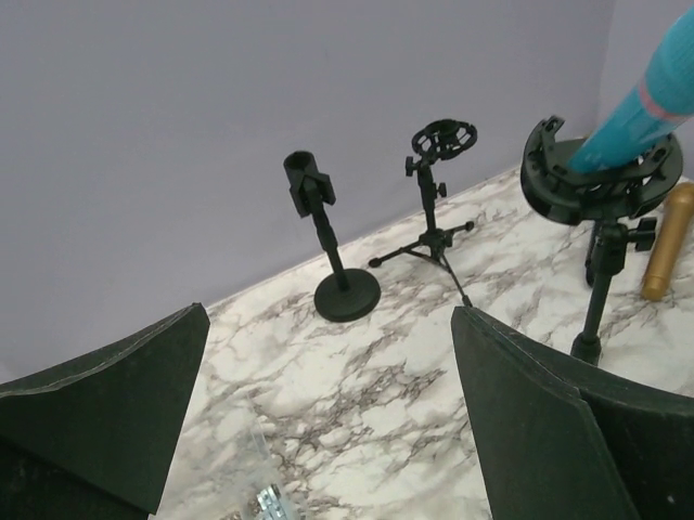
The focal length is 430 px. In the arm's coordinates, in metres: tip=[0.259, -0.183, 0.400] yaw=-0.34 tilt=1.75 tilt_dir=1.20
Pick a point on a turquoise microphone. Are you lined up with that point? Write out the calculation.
Turquoise microphone: pixel (658, 103)
Spot straight below the gripper: below the image
Offset right in the image ≈ 0.166 m
Offset up in the image ≈ 0.114 m
Image right, in the arm's axes = (cos(yaw), sin(yaw)) = (cos(-0.34), sin(-0.34)) = (0.943, -0.333)
Image up, in the arm's axes = (-sin(yaw), cos(yaw)) = (0.333, 0.943)
Move = offset right * image right + offset up * image up = 0.166 * (0.943, -0.333) + 0.114 * (0.333, 0.943) = (0.195, 0.052) m
New position = tip + move = (0.259, -0.183) + (0.195, 0.052) = (0.454, -0.131) m
Distance to move = sqrt(0.195^2 + 0.052^2) = 0.202 m
Lined up (within 0.02 m)? 0.202 >= 0.02, so no
